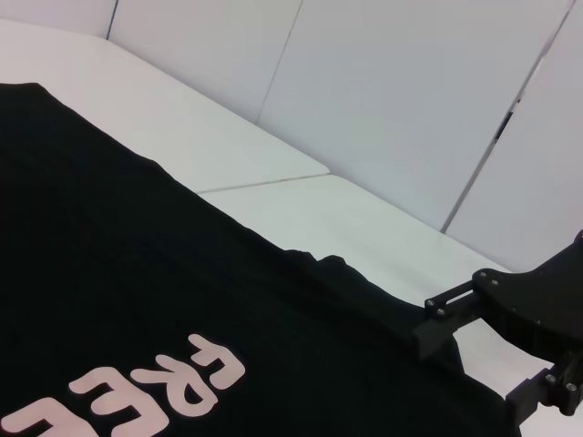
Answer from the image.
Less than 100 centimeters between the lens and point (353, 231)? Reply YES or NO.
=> YES
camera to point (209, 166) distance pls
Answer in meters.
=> approx. 0.700 meters
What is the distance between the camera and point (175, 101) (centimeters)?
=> approx. 90.4 centimeters
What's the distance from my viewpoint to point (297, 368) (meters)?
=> approx. 0.390 meters
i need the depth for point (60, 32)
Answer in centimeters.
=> approx. 100.6 centimeters
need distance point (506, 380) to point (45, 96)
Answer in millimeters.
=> approx. 584 millimeters
